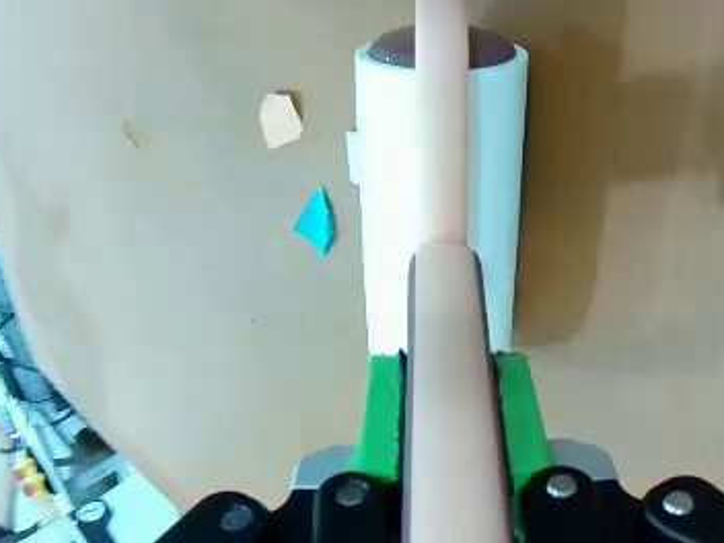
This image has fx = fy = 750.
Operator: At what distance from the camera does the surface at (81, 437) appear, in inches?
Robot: 92.3 inches
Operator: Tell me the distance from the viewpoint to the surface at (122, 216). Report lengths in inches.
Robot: 20.4 inches
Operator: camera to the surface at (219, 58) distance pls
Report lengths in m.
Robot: 0.346 metres
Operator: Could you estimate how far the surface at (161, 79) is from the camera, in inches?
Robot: 15.8 inches
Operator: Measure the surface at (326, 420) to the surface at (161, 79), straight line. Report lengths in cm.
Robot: 20.8 centimetres
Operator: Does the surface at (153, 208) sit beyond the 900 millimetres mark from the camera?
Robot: nope
